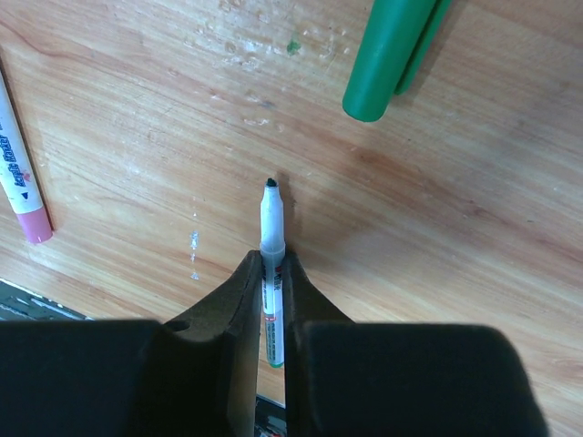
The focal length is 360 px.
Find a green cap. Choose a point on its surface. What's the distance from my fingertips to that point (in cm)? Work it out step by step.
Where the fingertips would meet: at (273, 262), depth ≈ 14.9 cm
Green cap: at (402, 27), depth ≈ 7.0 cm
Ahead = object depth − fingertip depth = 7.0 − 14.9 = -7.9 cm
Right of the fingertips ≈ 2.9 cm
Down from the fingertips ≈ -5.7 cm
Total distance = √(ahead² + right² + down²) = √((-7.9)² + 2.9² + (-5.7)²) = 10.2 cm
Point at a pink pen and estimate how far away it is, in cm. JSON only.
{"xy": [16, 177], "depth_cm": 16.0}
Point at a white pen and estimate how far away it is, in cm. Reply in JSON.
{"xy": [271, 246], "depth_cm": 13.5}
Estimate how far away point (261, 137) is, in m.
0.112
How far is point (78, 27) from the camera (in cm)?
10.5
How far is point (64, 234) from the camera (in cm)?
20.6
